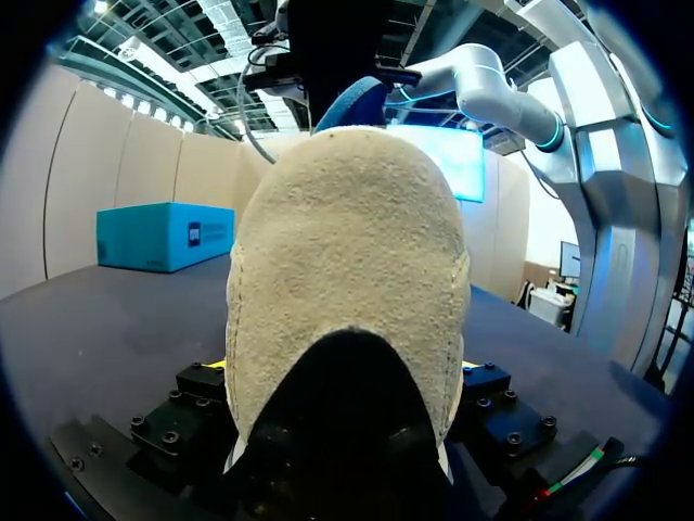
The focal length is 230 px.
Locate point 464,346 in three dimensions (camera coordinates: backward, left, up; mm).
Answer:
(-192, -116, -79)

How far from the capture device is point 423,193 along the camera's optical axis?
6.7 cm

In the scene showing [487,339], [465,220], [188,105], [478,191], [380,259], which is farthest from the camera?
[188,105]

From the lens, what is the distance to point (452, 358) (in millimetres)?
63

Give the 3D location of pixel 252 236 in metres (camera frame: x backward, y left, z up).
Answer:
(-0.069, 0.030, 0.009)

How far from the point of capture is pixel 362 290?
6.2 centimetres

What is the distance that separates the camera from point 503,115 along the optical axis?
31.0 cm

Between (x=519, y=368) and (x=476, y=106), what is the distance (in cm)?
45.3

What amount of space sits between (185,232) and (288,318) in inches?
19.15

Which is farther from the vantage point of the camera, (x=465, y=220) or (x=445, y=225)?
(x=465, y=220)

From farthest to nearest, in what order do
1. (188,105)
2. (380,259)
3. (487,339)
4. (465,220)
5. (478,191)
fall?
(188,105), (465,220), (478,191), (487,339), (380,259)

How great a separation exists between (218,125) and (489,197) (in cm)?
605.1

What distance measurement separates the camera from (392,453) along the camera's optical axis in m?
0.04

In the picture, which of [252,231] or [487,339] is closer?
[252,231]

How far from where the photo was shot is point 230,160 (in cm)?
229.9

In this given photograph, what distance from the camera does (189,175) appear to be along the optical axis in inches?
76.08

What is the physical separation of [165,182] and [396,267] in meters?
2.62

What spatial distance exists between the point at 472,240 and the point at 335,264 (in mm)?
2441

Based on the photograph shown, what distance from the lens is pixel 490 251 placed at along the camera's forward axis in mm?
2188

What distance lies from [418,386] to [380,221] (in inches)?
1.97

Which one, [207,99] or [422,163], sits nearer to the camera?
[422,163]

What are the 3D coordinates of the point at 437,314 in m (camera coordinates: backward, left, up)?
(-0.063, -0.027, -0.014)

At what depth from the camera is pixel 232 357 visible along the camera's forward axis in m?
0.06
